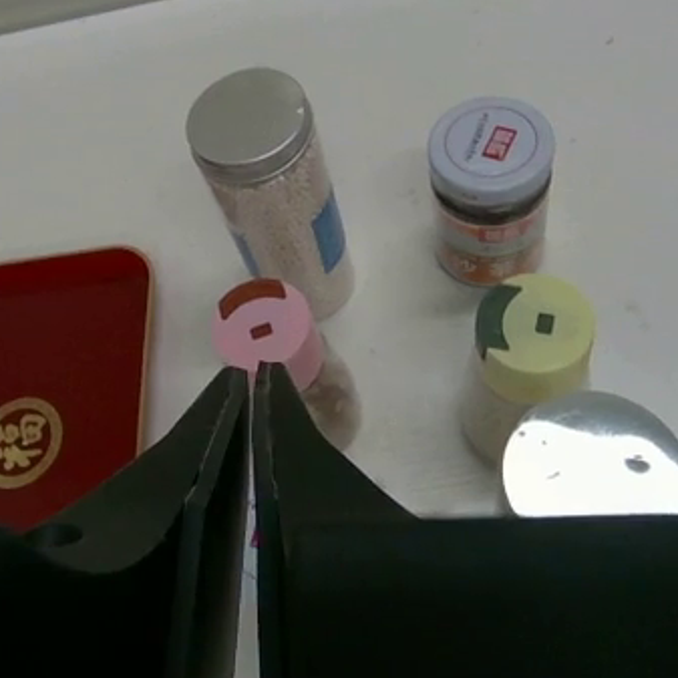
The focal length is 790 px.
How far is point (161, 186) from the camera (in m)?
0.55
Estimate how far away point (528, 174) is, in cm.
37.7
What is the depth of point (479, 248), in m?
0.42
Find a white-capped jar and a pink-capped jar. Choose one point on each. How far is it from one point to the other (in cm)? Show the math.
White-capped jar: pixel (491, 147), depth ≈ 38.8 cm
Pink-capped jar: pixel (264, 322), depth ≈ 35.0 cm
Gap in the image plane ≈ 13.9 cm
Depth gap = 38.8 − 35.0 = 3.8 cm
Total distance = √(gap in the image plane² + depth gap²) = √(13.9² + 3.8²) = 14.4 cm
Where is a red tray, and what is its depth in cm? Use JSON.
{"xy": [15, 415], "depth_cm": 47.7}
